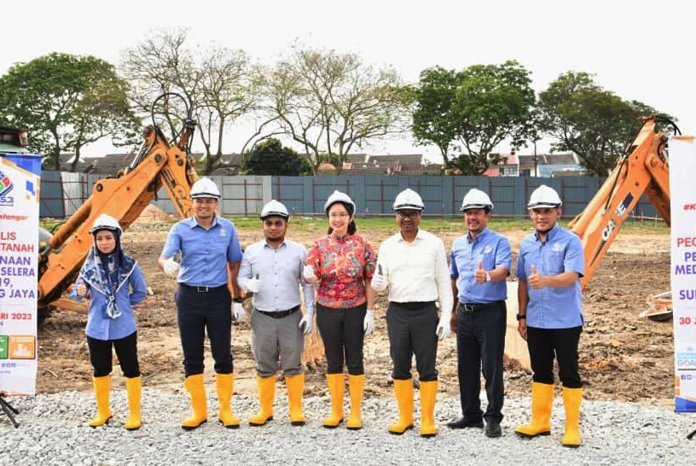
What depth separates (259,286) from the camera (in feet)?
18.1

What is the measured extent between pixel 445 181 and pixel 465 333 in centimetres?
2878

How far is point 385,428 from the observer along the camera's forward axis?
5561mm

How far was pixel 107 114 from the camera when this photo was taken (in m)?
36.3

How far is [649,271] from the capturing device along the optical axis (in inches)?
620

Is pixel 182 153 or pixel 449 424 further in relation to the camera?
pixel 182 153

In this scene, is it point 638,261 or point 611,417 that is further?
point 638,261

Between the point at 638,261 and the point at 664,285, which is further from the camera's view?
the point at 638,261

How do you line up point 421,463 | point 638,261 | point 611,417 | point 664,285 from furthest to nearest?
point 638,261 > point 664,285 > point 611,417 > point 421,463

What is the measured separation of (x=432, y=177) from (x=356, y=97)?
729 centimetres

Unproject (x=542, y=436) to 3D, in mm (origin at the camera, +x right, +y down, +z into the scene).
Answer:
(1449, 1513, 5324)

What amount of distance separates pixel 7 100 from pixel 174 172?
118 ft

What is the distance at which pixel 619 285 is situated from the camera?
45.5 feet

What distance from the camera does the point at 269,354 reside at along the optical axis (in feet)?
18.4

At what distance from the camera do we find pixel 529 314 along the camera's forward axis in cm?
531

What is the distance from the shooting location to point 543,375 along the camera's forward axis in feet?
17.4

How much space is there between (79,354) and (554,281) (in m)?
6.04

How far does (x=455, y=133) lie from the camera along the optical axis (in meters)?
39.3

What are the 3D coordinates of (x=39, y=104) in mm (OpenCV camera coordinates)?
(-17281, -7191, 40252)

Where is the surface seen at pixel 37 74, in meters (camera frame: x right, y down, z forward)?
(-17.40, -8.85, 40.22)

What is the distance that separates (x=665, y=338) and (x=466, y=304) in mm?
4976

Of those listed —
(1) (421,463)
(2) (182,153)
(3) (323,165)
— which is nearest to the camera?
(1) (421,463)

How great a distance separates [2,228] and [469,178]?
29.4 m
